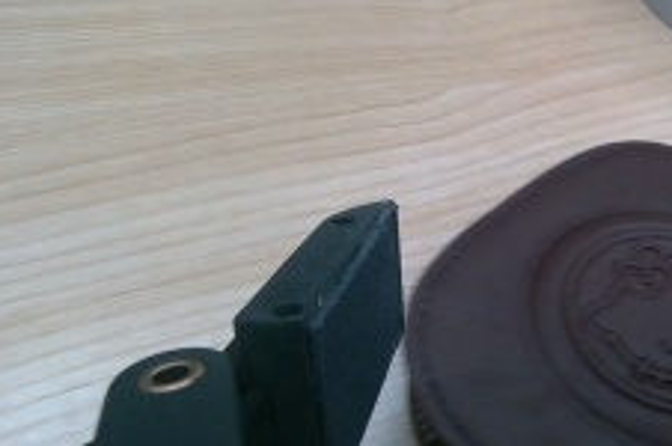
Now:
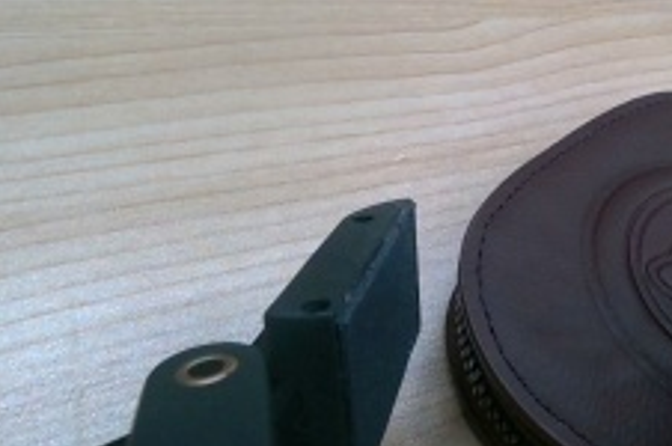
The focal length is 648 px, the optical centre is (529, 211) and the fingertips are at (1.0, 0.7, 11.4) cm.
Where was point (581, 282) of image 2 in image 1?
[518, 332]
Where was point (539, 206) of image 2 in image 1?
[483, 263]
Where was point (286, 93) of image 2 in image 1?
[264, 177]
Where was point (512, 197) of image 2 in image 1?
[458, 257]
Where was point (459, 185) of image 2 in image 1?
[422, 248]
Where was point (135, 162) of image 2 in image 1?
[127, 253]
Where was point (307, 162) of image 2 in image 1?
[283, 238]
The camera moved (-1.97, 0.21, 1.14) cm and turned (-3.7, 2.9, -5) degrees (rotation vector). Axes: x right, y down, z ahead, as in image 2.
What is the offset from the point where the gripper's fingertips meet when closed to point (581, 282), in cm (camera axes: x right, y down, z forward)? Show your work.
Same point in image 1: (518, 332)
Lens distortion: small
Without the rotation = (518, 332) rotated by (3.7, -2.9, 5) degrees = (477, 287)
Parallax in x = 477 − 581 = -104 px
Pixels from centre = 477 − 529 = -52 px
Depth = (focal length × move right − pixels from centre × move ahead) ÷ parallax = (648 × (-1.97) − (-52) × 1.14) ÷ (-104) = (-1276.56 − (-59.28)) ÷ (-104) = -1217.28 ÷ (-104) = 11.7 cm
Right of the camera = (x − centre x) × depth ÷ focal length = (581 − 529) × 11.7 ÷ 648 = 0.9 cm
Down from the camera = (y − centre y) × depth ÷ focal length = (282 − 211) × 11.7 ÷ 648 = 1.3 cm
Offset = (right, down, depth) − fingertips = (0.9, 1.3, 11.7) − (1.0, 0.7, 11.4) = (-0.1, 0.6, 0.3) cm
Between the fingers? yes
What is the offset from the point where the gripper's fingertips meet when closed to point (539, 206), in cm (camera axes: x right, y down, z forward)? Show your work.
Same point in image 1: (483, 263)
Lens distortion: small
Without the rotation = (483, 263) rotated by (3.7, -2.9, 5) degrees = (448, 216)
Parallax in x = 448 − 539 = -91 px
Pixels from centre = 448 − 529 = -81 px
Depth = (focal length × move right − pixels from centre × move ahead) ÷ parallax = (648 × (-1.97) − (-81) × 1.14) ÷ (-91) = (-1276.56 − (-92.34)) ÷ (-91) = -1184.22 ÷ (-91) = 13.0 cm
Right of the camera = (x − centre x) × depth ÷ focal length = (539 − 529) × 13.0 ÷ 648 = 0.2 cm
Down from the camera = (y − centre y) × depth ÷ focal length = (206 − 211) × 13.0 ÷ 648 = -0.1 cm
Offset = (right, down, depth) − fingertips = (0.2, -0.1, 13.0) − (1.0, 0.7, 11.4) = (-0.8, -0.8, 1.6) cm
Between the fingers? no
